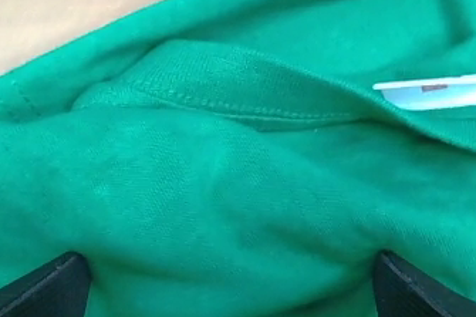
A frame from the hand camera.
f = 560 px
Query: Is the green fabric at x=208, y=145 out of reach for the gripper fingertips if they can only go 21 millimetres in a straight line?
(a) Yes (b) No
Result: (a)
Query: In the image, is the small white neck label at x=466, y=90 down or up with respect to the green fabric at x=208, y=145?
(a) down (b) up
Result: (b)
Query: Which way must the green fabric at x=208, y=145 move to reach the small white neck label at x=466, y=90, left or right?
(a) left (b) right
Result: (b)
